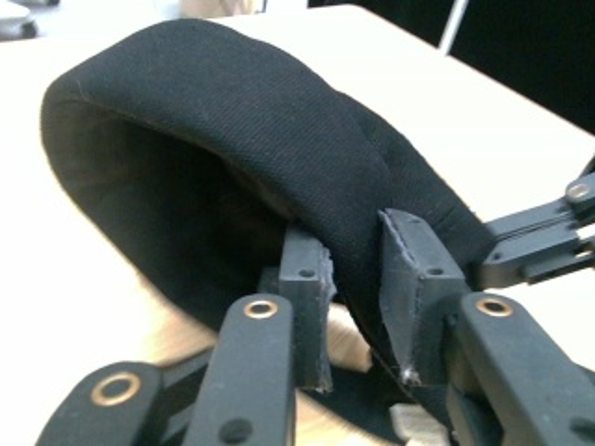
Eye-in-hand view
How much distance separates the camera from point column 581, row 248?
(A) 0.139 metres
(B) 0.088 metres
(A) 0.139 metres
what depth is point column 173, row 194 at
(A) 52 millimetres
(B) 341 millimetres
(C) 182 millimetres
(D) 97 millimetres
(C) 182 millimetres
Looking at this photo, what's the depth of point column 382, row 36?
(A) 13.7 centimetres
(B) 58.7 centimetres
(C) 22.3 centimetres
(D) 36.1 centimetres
(B) 58.7 centimetres
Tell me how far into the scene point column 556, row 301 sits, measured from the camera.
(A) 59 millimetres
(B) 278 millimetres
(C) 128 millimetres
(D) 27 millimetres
(B) 278 millimetres
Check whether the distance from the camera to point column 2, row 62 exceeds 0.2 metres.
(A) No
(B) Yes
(B) Yes
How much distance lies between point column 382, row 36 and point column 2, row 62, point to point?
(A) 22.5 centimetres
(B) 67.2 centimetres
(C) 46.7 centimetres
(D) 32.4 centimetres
(C) 46.7 centimetres
